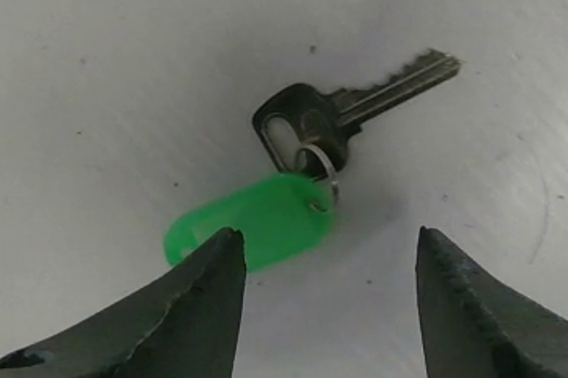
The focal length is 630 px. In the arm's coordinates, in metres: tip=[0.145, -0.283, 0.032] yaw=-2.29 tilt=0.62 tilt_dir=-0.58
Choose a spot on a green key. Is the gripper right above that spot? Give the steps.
Green key: pixel (284, 214)
Spot straight below the gripper: (338, 218)
Offset right in the image ≈ -0.014 m
Offset up in the image ≈ 0.001 m
Image right, in the arm's axes = (cos(yaw), sin(yaw)) = (cos(-2.29), sin(-2.29)) = (-0.659, -0.752)
Image up, in the arm's axes = (-sin(yaw), cos(yaw)) = (0.752, -0.659)
Move = offset right × image right + offset up × image up = -0.014 × (-0.659, -0.752) + 0.001 × (0.752, -0.659) = (0.010, 0.010) m
Target = tip + move = (0.145, -0.283) + (0.010, 0.010) = (0.155, -0.273) m
Distance to move = √(0.010² + 0.010²) = 0.014 m
Lined up (within 0.02 m)? 0.014 < 0.02, so yes
